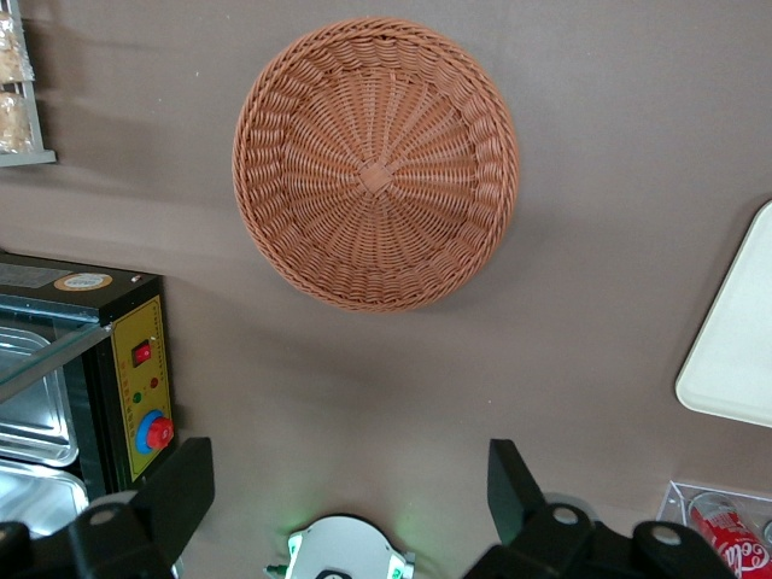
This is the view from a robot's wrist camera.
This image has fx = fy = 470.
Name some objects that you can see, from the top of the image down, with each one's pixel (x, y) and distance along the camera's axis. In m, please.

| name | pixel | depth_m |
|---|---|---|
| gray rack | [39, 155] | 0.545 |
| round wicker basket | [375, 161] | 0.510 |
| white tray | [726, 372] | 0.549 |
| black and yellow oven | [86, 397] | 0.532 |
| silver metal tray | [35, 422] | 0.609 |
| silver metal tray | [46, 499] | 0.637 |
| red soda can | [712, 514] | 0.587 |

